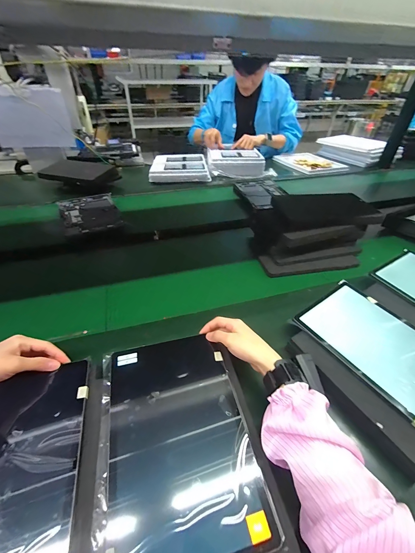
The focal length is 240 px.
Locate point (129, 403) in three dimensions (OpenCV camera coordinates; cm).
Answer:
(-10.7, 17.5, 33.4)

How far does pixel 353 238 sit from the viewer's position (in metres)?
0.609

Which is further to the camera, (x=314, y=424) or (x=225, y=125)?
(x=225, y=125)

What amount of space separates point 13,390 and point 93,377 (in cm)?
11.6

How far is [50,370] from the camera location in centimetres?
35.5

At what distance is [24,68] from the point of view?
0.932 m

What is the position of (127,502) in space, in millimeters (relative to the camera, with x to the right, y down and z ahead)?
(-87, 245, 264)

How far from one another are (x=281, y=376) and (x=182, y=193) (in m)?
0.810

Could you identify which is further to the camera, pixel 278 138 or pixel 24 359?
pixel 278 138

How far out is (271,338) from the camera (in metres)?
0.468

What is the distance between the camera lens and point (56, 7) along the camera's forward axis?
2.495ft

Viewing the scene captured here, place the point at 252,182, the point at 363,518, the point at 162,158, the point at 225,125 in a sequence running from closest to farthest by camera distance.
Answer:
the point at 363,518 < the point at 252,182 < the point at 162,158 < the point at 225,125

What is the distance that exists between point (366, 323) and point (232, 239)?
447mm

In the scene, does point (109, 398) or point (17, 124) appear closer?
point (109, 398)

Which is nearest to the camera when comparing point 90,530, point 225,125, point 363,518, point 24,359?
point 363,518

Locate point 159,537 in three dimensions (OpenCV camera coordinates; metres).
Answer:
(-0.049, 0.265, 0.247)

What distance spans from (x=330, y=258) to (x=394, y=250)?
18.7 cm

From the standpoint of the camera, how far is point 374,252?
2.122 ft

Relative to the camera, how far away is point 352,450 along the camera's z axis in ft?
0.850

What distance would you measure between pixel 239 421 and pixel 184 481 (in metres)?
0.090

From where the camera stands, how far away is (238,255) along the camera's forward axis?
801mm

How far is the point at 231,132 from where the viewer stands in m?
1.314

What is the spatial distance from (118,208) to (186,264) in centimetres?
29.1
